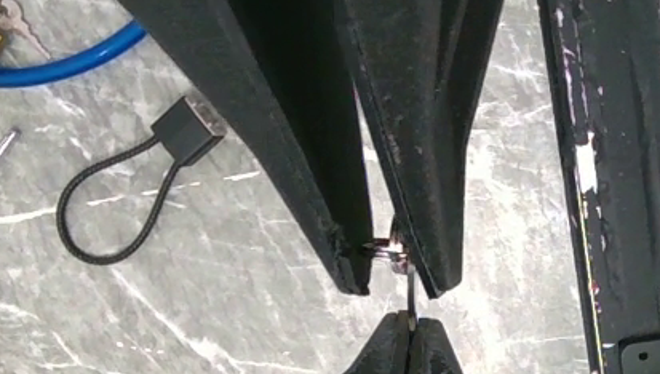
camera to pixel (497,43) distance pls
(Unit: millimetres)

~425 mm

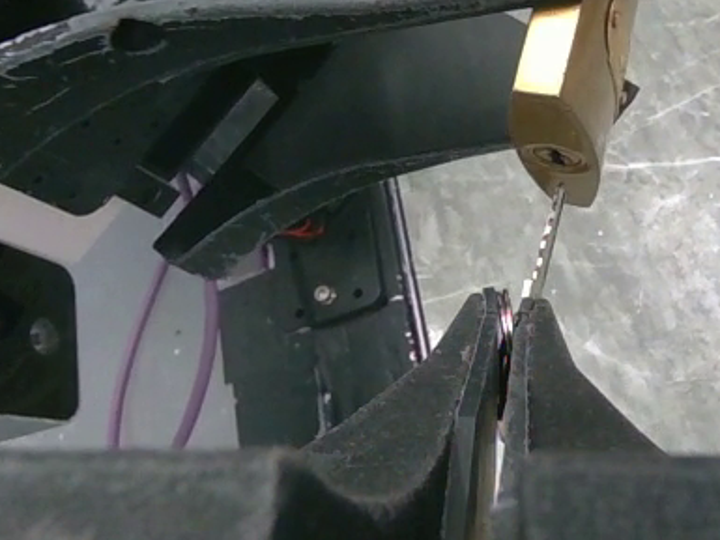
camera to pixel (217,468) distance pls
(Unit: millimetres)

~36 mm

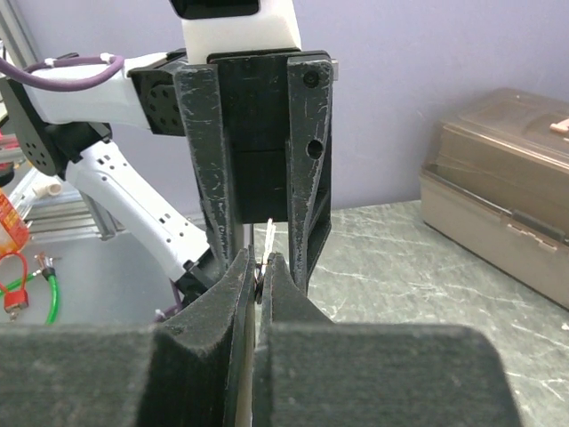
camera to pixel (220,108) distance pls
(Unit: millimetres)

~185 mm

